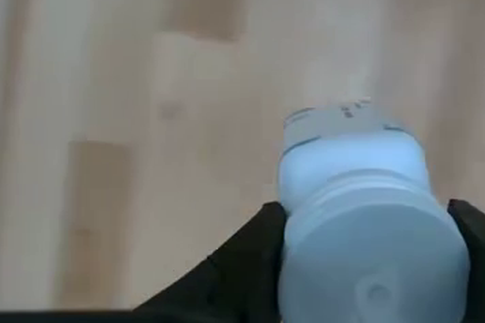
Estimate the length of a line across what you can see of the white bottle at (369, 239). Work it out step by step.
Actual size ≈ 3.4 cm
Opposite edges: (285, 239), (462, 239)
Size in pixels = 462 - 285 = 177 px
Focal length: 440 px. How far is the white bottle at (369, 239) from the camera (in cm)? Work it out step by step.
Depth = focal length · actual size / size in pixels = 440 · 3.4 / 177 = 8.5 cm
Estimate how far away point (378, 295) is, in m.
0.085
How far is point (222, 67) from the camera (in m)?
0.278
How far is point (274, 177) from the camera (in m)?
0.296
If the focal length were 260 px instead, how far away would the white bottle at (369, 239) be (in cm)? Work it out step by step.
Depth = focal length · actual size / size in pixels = 260 · 3.4 / 177 = 5.0 cm
